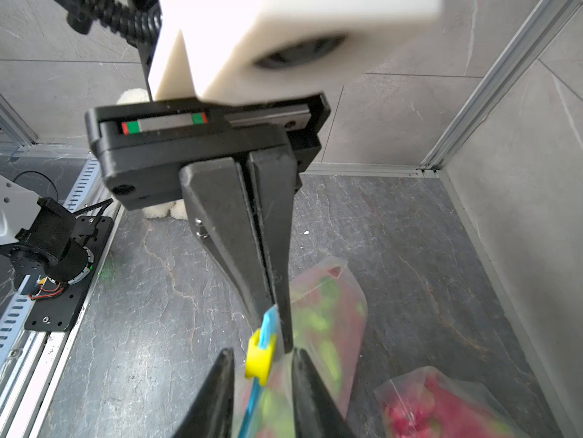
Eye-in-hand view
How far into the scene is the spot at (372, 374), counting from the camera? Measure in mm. 373 millimeters.
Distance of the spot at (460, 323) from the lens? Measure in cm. 43 centimeters.
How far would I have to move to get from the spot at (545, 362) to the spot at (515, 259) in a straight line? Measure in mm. 149 millimeters.
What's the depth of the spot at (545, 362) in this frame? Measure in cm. 41 centimeters.
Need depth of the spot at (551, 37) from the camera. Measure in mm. 437 millimeters.
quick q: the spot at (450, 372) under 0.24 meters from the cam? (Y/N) N.
